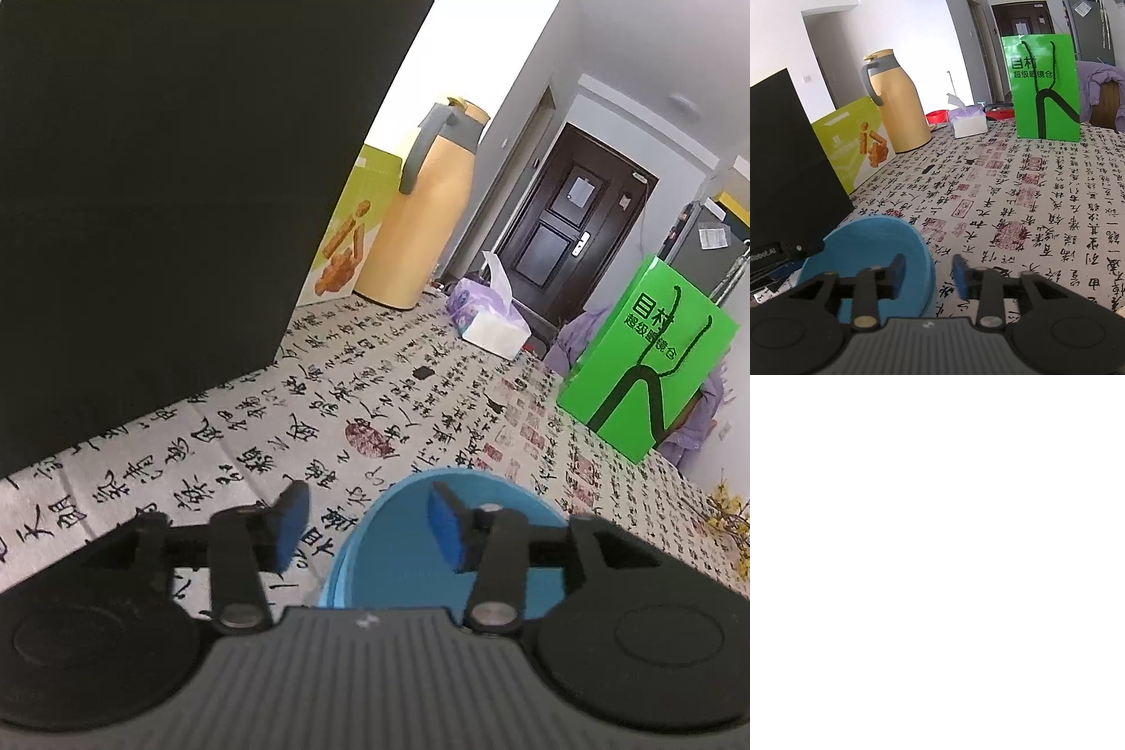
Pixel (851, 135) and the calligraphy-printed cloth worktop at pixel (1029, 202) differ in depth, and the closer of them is the calligraphy-printed cloth worktop at pixel (1029, 202).
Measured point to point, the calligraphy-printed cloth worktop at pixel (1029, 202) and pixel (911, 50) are 121.9 in apart.
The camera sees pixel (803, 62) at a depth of 78.1 in.
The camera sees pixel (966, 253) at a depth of 11.1 in.
